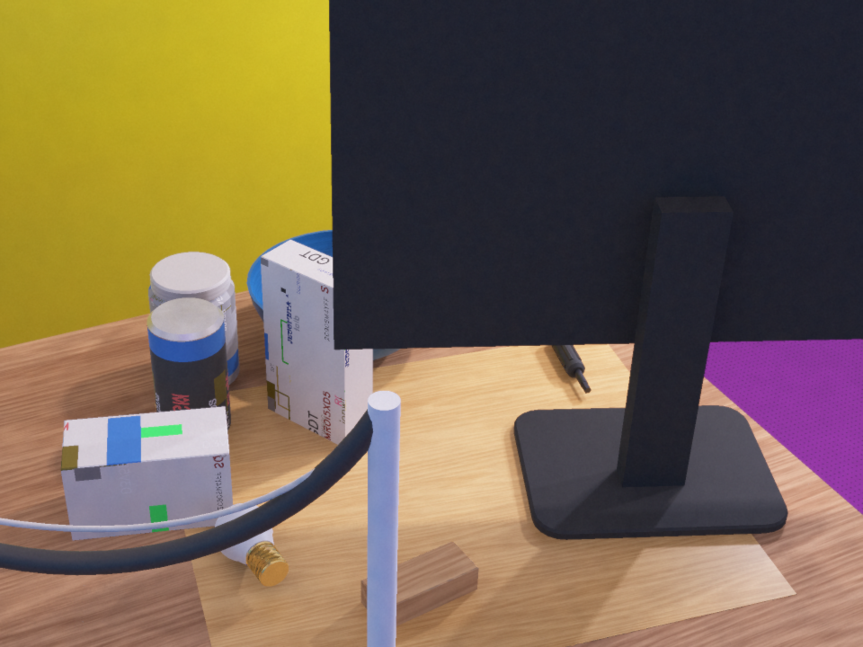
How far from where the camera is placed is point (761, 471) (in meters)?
1.151

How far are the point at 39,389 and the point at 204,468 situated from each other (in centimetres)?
27.2

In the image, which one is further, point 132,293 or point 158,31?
point 132,293

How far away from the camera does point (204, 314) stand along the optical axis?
1131mm

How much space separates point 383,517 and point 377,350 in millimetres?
589

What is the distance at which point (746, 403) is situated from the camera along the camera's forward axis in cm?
279.1

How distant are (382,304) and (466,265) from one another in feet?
0.243

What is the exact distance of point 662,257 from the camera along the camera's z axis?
3.283 feet

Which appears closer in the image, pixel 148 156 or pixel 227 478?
pixel 227 478

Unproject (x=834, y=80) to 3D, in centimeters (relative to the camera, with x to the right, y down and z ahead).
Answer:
(29.7, -17.9, 95.9)

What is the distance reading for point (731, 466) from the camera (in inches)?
45.48

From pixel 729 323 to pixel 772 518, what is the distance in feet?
0.563

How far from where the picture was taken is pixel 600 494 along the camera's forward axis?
3.670 feet

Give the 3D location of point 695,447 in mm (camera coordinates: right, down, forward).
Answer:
(238, 112, 1177)

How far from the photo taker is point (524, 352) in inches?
51.66

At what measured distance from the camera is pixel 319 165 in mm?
1635

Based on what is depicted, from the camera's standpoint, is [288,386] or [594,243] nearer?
[594,243]
